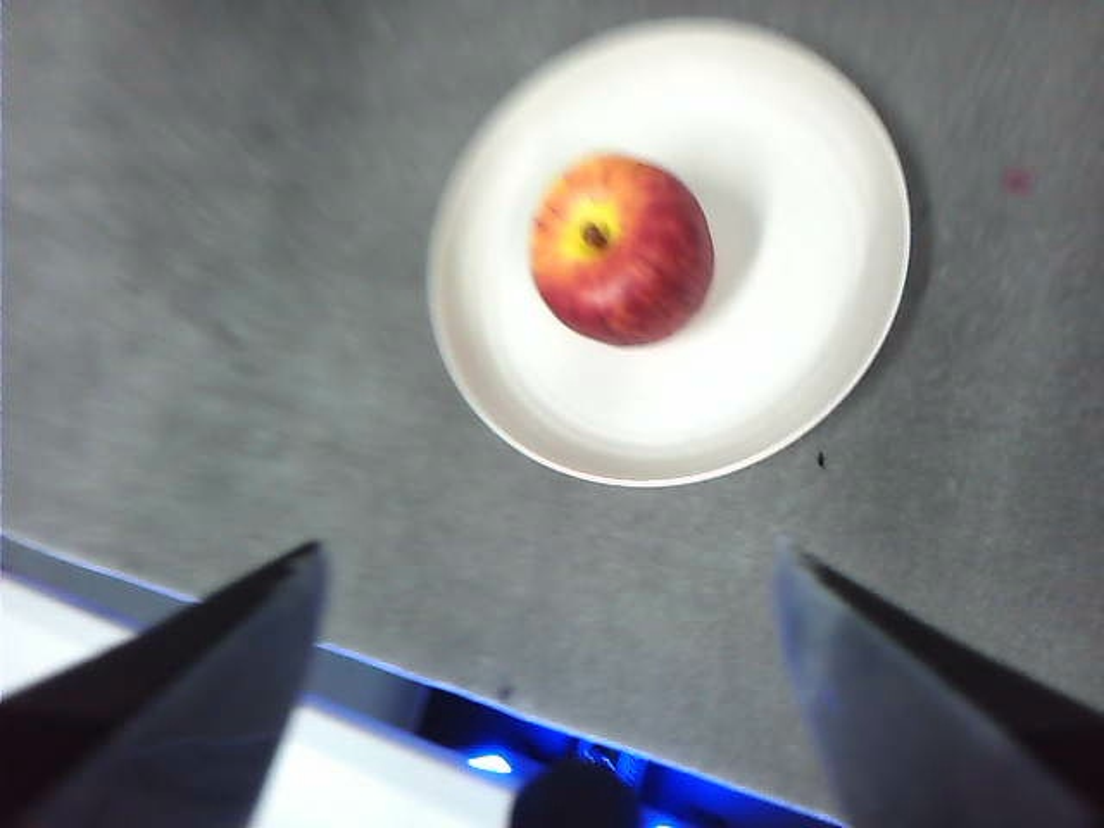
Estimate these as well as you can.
> Give me the width of the apple, please. (Unit: cm) A rough figure will do. Reply in plain English.
roughly 7 cm
> Who is nearer to the camera, the apple or the plate? Reply in plain English.
The apple is nearer the lens.
> How far off is the plate at (x=784, y=154) from the apple at (x=618, y=245), in cm? A rough figure will do. Reply in plain English.
I get 11 cm.
